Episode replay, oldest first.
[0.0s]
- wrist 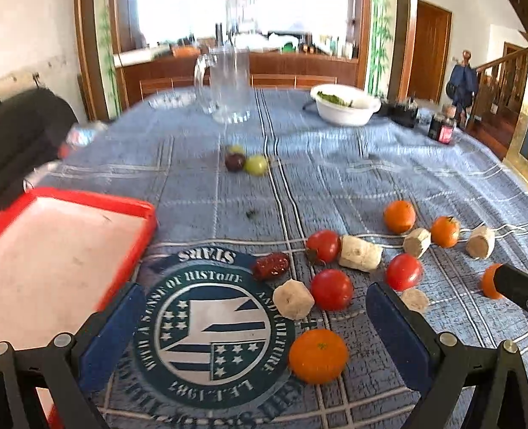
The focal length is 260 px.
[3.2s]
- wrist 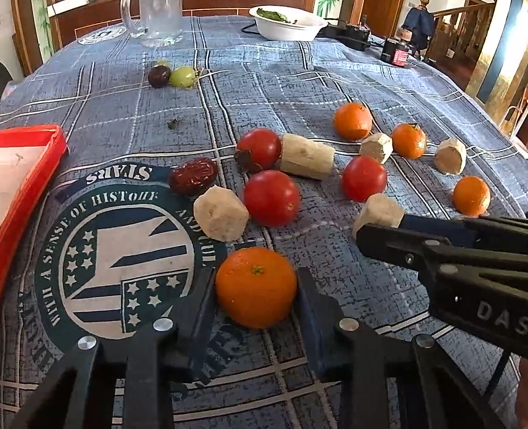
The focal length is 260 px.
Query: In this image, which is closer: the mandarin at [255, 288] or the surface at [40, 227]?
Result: the mandarin at [255, 288]
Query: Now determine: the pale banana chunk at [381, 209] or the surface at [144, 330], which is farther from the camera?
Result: the pale banana chunk at [381, 209]
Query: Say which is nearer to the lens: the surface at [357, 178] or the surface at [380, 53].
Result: the surface at [357, 178]
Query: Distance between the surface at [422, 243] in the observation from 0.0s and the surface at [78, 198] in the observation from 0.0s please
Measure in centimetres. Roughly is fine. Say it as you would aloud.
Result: thirty-six centimetres
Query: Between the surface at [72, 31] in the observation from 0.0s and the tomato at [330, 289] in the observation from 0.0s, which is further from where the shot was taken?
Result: the surface at [72, 31] in the observation from 0.0s
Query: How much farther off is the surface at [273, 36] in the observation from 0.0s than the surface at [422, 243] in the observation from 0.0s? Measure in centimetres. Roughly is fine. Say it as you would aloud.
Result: ninety centimetres
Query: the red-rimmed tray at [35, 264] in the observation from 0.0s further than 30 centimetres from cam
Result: no
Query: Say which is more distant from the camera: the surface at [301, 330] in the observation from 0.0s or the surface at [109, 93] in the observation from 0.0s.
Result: the surface at [109, 93] in the observation from 0.0s
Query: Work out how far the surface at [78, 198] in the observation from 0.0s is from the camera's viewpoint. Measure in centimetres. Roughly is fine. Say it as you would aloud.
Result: twenty-four centimetres
